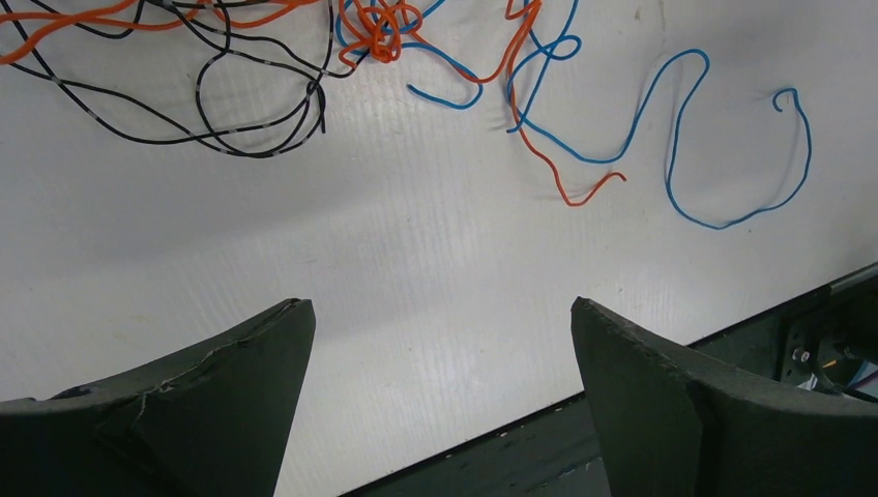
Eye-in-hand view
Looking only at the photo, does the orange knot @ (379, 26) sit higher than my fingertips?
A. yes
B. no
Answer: A.
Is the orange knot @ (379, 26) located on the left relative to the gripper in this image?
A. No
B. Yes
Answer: B.
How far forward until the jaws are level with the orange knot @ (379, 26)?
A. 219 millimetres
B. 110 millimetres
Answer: B.
